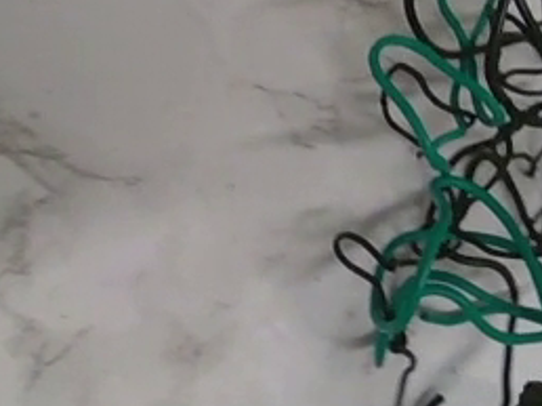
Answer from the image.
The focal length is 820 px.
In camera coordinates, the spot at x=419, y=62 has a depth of 24.4 cm.
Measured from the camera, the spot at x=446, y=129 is 24.9 cm away.
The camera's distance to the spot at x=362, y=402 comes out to 23.0 cm.
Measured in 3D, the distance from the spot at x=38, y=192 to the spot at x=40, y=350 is 3.6 cm.
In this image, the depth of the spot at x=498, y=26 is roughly 24.6 cm.
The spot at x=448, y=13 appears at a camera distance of 24.6 cm.
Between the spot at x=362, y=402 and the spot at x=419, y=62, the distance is 9.9 cm.
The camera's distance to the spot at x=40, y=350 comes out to 18.3 cm.
